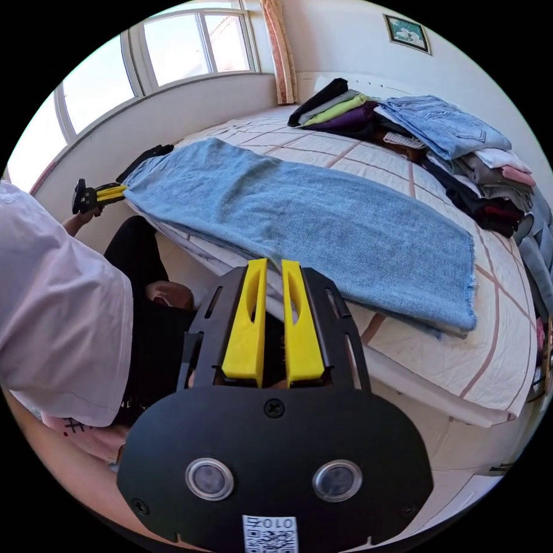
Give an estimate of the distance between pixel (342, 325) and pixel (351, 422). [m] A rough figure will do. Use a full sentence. The 3D distance between pixel (342, 325) and pixel (351, 422) comes to 0.04 metres.
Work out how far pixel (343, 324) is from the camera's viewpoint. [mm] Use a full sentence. In this image, the depth of pixel (343, 324) is roughly 75 millimetres.
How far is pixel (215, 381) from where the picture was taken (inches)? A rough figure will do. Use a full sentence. From where the picture was taken, pixel (215, 381) is about 2 inches away.
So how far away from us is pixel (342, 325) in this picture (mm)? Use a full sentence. The estimated depth of pixel (342, 325) from the camera is 75 millimetres.
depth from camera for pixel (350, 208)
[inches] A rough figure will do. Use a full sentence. In this image, the depth of pixel (350, 208) is roughly 8 inches.
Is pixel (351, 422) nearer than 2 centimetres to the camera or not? no
